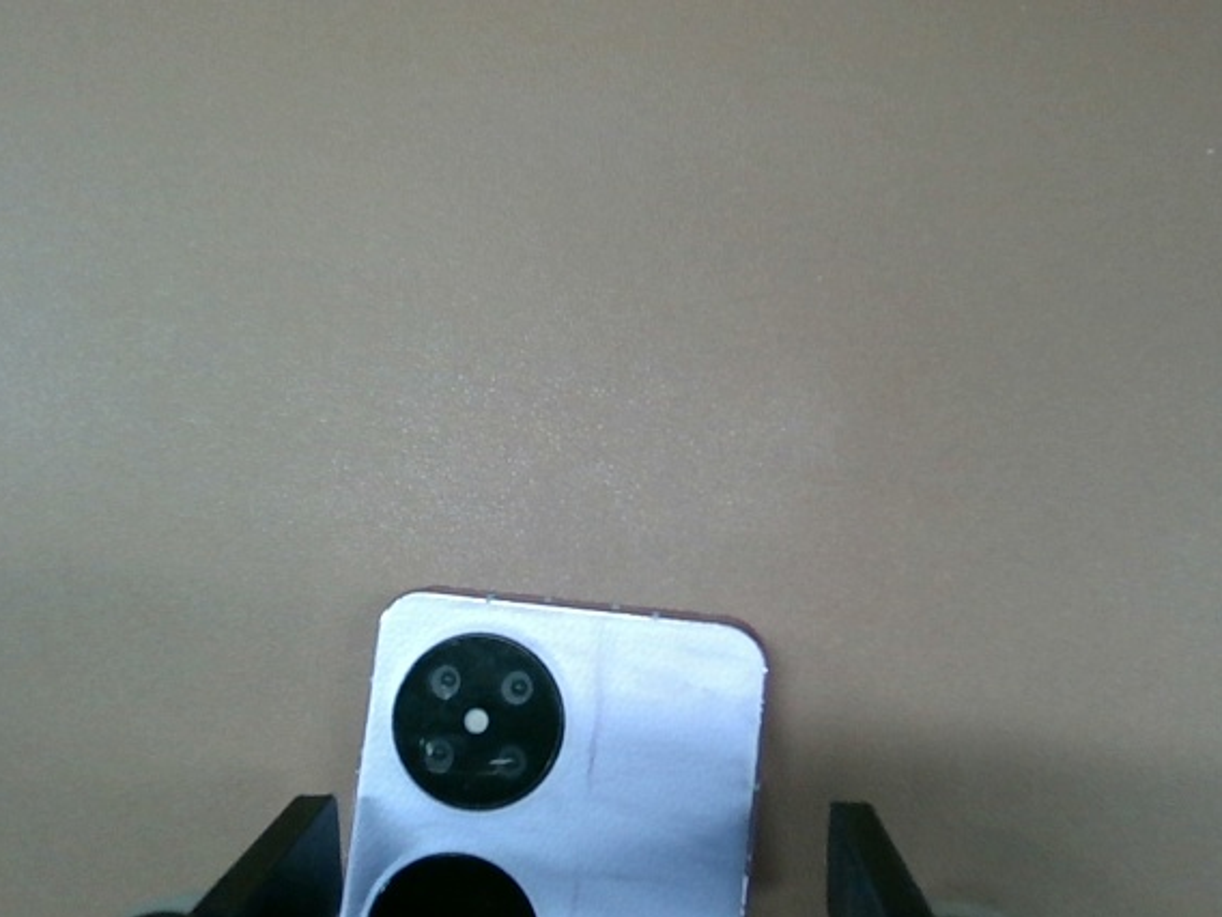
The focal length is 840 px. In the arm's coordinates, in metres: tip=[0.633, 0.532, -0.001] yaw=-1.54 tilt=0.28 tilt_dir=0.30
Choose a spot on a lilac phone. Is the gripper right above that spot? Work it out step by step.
Lilac phone: pixel (566, 808)
Going straight down, the gripper lands at: (591, 823)
Offset right in the image ≈ -0.004 m
Offset up in the image ≈ 0.005 m
Image right, in the arm's axes = (cos(yaw), sin(yaw)) = (cos(-1.54), sin(-1.54)) = (0.031, -1.000)
Image up, in the arm's axes = (-sin(yaw), cos(yaw)) = (1.000, 0.031)
Move = offset right × image right + offset up × image up = -0.004 × (0.031, -1.000) + 0.005 × (1.000, 0.031) = (0.005, 0.004) m
New position = tip + move = (0.633, 0.532) + (0.005, 0.004) = (0.638, 0.536) m
Length of the move = √(0.005² + 0.004²) = 0.006 m
Lined up (within 0.02 m)? 0.006 < 0.02, so yes
